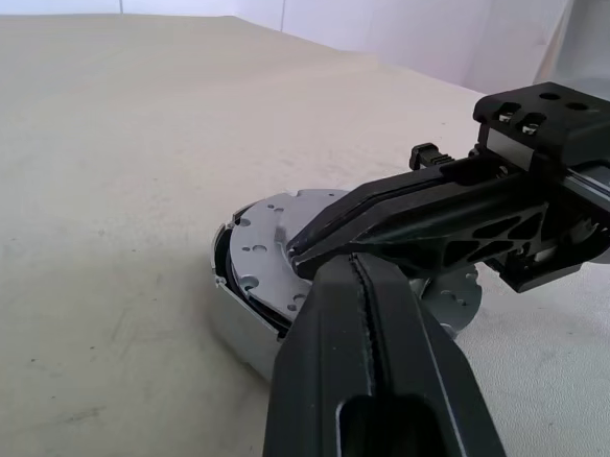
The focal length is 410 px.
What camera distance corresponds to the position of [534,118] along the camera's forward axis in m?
0.120

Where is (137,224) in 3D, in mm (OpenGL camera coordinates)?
(-86, 2, -209)

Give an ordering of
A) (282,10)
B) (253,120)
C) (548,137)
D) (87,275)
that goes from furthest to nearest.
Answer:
(282,10) > (253,120) > (87,275) > (548,137)

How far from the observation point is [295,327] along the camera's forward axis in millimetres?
72

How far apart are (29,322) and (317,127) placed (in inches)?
10.81

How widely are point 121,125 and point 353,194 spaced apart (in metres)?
0.240

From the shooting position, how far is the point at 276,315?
0.424 ft

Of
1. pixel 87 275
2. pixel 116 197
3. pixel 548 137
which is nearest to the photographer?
pixel 548 137

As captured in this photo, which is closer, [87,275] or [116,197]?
[87,275]

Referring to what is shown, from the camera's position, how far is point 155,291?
0.174 m

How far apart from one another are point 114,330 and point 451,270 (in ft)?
0.406

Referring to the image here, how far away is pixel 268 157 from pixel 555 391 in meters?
0.223

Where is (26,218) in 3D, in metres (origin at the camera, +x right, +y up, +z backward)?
(-0.138, 0.005, -0.201)

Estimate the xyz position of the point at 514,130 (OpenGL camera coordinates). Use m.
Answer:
(0.062, 0.029, -0.120)

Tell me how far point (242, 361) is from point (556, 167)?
120mm

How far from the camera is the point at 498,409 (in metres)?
0.153

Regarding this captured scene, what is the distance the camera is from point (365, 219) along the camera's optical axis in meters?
0.118

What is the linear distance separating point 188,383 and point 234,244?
51 millimetres

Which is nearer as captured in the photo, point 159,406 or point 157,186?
point 159,406

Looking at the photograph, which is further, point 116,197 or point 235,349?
point 116,197

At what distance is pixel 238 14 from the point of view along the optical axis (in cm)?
83.6

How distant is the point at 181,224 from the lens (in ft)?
0.705

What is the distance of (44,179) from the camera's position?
0.755 feet
